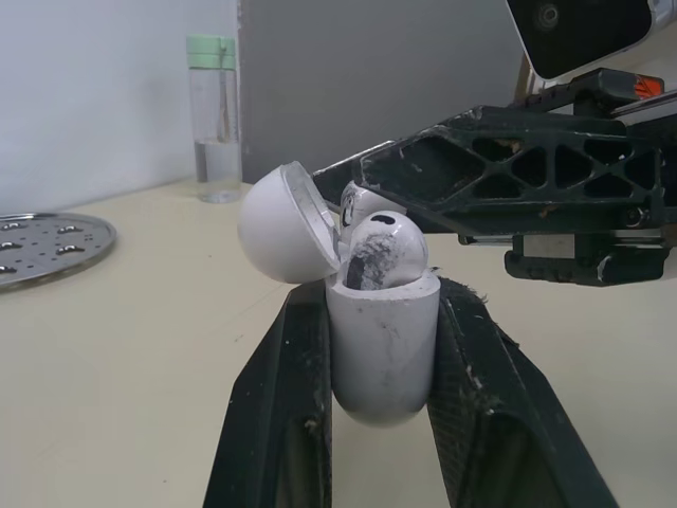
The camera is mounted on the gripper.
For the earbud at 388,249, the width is 14mm.
